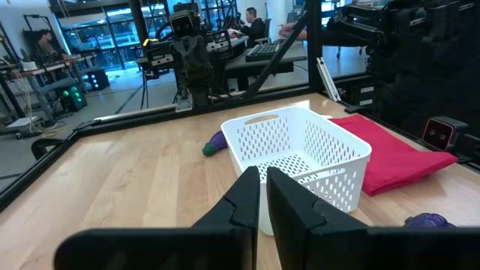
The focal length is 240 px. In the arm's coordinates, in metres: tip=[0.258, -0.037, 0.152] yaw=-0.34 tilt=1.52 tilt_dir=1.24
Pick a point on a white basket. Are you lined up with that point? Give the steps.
White basket: at (287, 139)
Going straight down, the gripper lands: below the picture
Error right in the picture ≈ 0.056 m
Error up in the picture ≈ 0.314 m
Picture right, in the arm's axes = (cos(yaw), sin(yaw)) = (cos(-0.34), sin(-0.34)) = (0.943, -0.333)
Picture up, in the arm's axes = (-sin(yaw), cos(yaw)) = (0.333, 0.943)
Move = error right * picture right + error up * picture up = 0.056 * (0.943, -0.333) + 0.314 * (0.333, 0.943) = (0.157, 0.277) m
Target = tip + move = (0.258, -0.037) + (0.157, 0.277) = (0.415, 0.240) m
Distance to move = sqrt(0.157^2 + 0.277^2) = 0.318 m
Lined up (within 0.02 m)? 0.318 >= 0.02, so no
